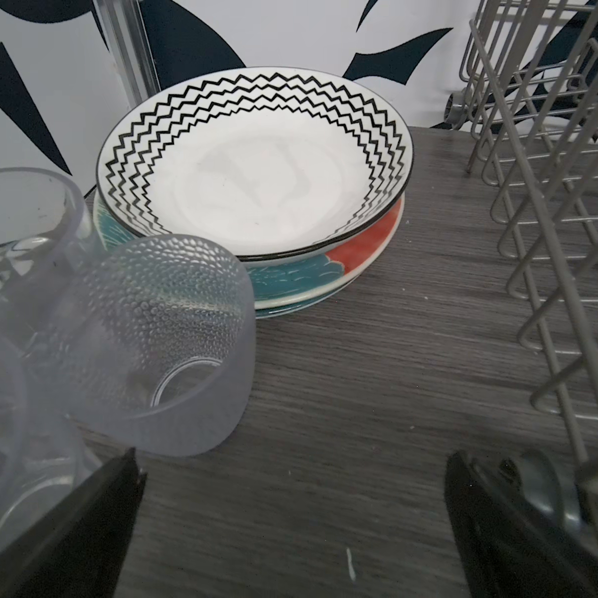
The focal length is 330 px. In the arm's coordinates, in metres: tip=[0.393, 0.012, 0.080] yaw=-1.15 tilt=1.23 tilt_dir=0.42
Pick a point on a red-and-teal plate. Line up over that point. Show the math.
Red-and-teal plate: at (364, 249)
Where the gripper would land: (285, 526)
Error right in the picture ~ 0.041 m
Error up in the picture ~ 0.110 m
Picture right, in the arm's axes = (cos(yaw), sin(yaw)) = (cos(-1.15), sin(-1.15)) = (0.408, -0.913)
Picture up, in the arm's axes = (-sin(yaw), cos(yaw)) = (0.913, 0.408)
Move = error right * picture right + error up * picture up = 0.041 * (0.408, -0.913) + 0.110 * (0.913, 0.408) = (0.117, 0.007) m
New position = tip + move = (0.393, 0.012) + (0.117, 0.007) = (0.510, 0.019) m
Distance to move = sqrt(0.117**2 + 0.007**2) = 0.117 m
Lined up before moving (within 0.02 m)? 0.117 >= 0.02, so no
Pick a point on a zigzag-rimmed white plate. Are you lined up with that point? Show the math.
Zigzag-rimmed white plate: at (253, 165)
Where the gripper would land: (285, 526)
Error right in the picture ~ -0.027 m
Error up in the picture ~ 0.221 m
Picture right, in the arm's axes = (cos(yaw), sin(yaw)) = (cos(-1.15), sin(-1.15)) = (0.408, -0.913)
Picture up, in the arm's axes = (-sin(yaw), cos(yaw)) = (0.913, 0.408)
Move = error right * picture right + error up * picture up = -0.027 * (0.408, -0.913) + 0.221 * (0.913, 0.408) = (0.191, 0.115) m
New position = tip + move = (0.393, 0.012) + (0.191, 0.115) = (0.584, 0.127) m
Distance to move = sqrt(0.191**2 + 0.115**2) = 0.223 m
Lined up (within 0.02 m)? 0.223 >= 0.02, so no
